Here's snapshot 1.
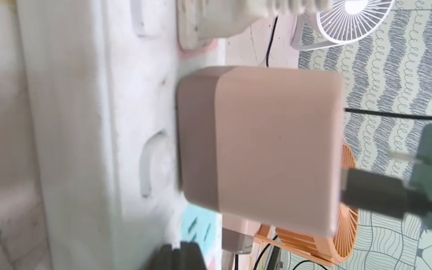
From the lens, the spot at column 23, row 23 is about 64 mm away.
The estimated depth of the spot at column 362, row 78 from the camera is 705 mm.
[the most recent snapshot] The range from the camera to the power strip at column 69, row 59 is 63 mm.
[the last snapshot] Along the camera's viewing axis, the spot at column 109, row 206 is 75 mm out.
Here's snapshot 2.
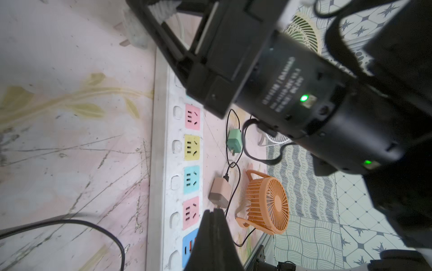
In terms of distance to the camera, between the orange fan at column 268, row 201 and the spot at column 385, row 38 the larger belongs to the orange fan at column 268, row 201.
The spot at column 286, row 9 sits 75 mm from the camera.
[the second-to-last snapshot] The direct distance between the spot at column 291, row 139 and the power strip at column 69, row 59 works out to 60 mm.
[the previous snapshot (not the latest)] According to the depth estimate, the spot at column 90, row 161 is 72 mm from the camera.
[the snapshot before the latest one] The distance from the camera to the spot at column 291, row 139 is 87 mm.
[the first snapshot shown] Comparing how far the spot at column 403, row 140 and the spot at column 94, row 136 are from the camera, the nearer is the spot at column 94, row 136.
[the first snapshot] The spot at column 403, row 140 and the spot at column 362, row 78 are 145 mm apart.
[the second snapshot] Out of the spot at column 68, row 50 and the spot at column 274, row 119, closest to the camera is the spot at column 274, row 119.
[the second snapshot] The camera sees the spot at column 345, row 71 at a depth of 97 mm.
